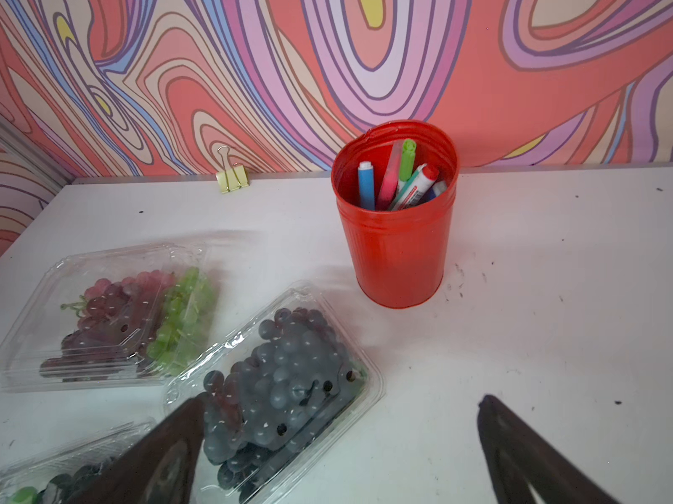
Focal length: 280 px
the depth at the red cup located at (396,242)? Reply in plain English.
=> Approximately 239 millimeters.
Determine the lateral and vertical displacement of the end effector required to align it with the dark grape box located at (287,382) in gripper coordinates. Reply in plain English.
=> Go 49 millimeters to the left and 117 millimeters down.
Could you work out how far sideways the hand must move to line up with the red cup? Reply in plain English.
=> My estimate is 44 millimeters to the right.
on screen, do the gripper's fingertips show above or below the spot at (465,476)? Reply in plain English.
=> In the shot, the gripper's fingertips are above the spot at (465,476).
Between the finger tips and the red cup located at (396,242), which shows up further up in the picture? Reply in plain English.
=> The red cup located at (396,242) is further up in the picture.
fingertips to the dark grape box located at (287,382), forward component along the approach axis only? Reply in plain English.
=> About 110 millimeters along the axis.
